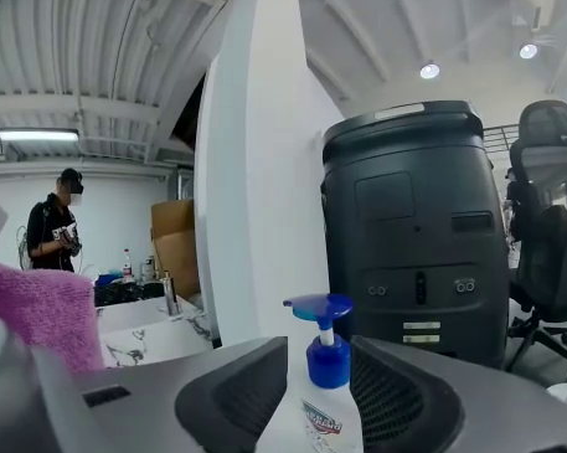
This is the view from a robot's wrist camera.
The nearer to the camera, of point x=151, y=224 and point x=278, y=228, is point x=278, y=228.
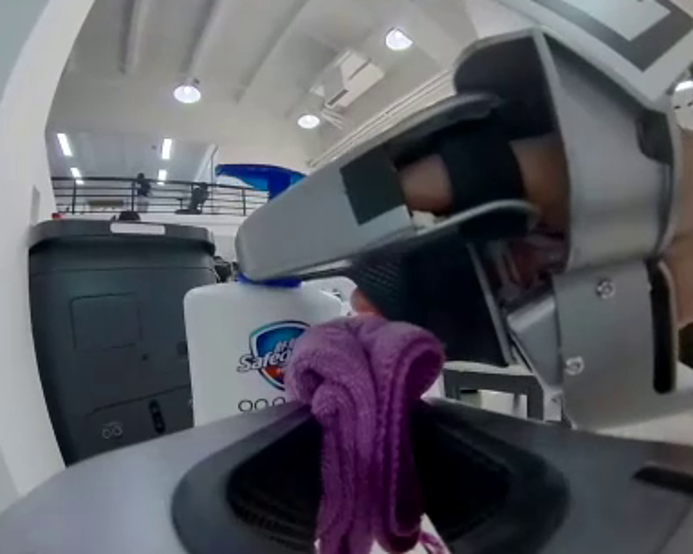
The nearer to the camera, of the cloth at x=363, y=421 and point x=177, y=203, is the cloth at x=363, y=421.
